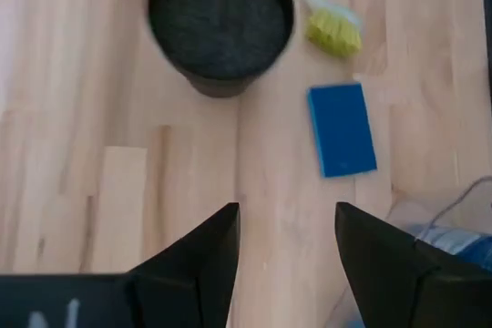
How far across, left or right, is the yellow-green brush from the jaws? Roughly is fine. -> right 70 millimeters
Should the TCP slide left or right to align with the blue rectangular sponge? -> right
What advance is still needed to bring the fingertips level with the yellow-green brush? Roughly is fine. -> 268 millimeters
